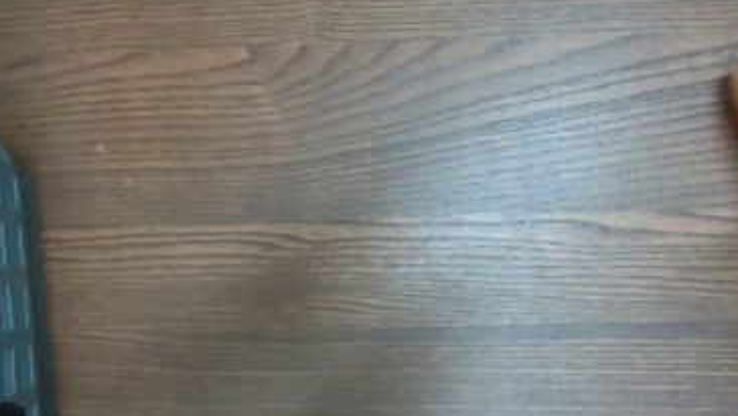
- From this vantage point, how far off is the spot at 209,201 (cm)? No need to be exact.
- 45 centimeters
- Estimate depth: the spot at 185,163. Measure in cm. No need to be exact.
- 45 centimeters
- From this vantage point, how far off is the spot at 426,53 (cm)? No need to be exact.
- 45 centimeters
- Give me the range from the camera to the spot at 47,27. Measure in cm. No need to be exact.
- 47 centimeters
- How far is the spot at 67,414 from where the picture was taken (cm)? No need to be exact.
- 44 centimeters
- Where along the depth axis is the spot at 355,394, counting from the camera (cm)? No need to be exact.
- 43 centimeters
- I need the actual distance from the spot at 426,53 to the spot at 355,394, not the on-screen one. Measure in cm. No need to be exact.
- 23 centimeters
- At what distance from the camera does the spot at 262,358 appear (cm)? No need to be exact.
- 44 centimeters
